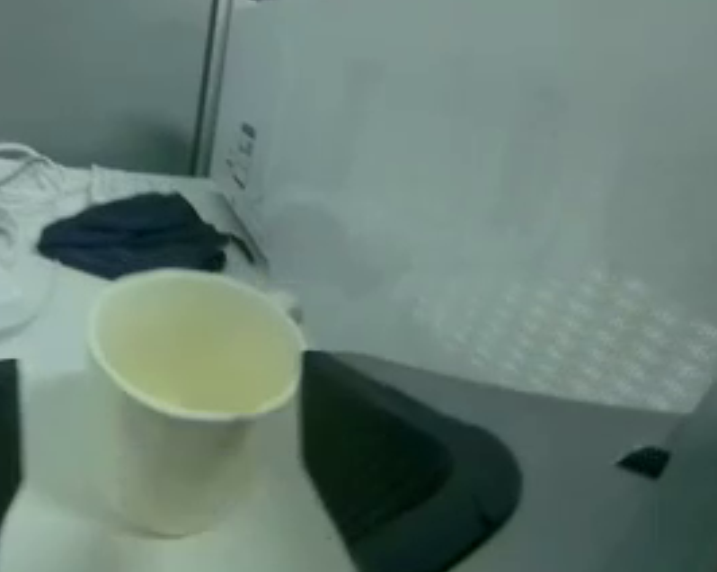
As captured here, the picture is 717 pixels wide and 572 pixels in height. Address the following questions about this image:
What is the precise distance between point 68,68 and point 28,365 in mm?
462

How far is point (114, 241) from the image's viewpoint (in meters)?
0.318

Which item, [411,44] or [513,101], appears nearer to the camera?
[513,101]

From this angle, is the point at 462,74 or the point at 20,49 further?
the point at 20,49

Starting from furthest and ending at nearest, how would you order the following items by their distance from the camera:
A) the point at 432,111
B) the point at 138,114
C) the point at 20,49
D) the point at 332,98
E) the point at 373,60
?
the point at 138,114, the point at 20,49, the point at 332,98, the point at 373,60, the point at 432,111

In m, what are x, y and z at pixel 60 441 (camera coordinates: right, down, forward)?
(-0.136, 0.089, 0.172)

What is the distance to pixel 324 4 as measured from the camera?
302mm

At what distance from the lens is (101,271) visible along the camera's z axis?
28.9 centimetres

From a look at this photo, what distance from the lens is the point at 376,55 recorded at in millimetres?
262

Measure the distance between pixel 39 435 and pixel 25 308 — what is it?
10.3 cm

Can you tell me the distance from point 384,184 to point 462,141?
67mm

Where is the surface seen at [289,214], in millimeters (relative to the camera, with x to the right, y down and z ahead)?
(-60, -64, 374)

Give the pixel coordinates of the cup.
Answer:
(190,403)

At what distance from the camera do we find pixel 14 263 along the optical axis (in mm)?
249

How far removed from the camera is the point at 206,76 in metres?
0.565

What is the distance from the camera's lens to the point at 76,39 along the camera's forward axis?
39.5cm

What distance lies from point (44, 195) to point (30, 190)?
0.072 ft

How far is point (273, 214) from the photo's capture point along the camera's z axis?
0.401 meters
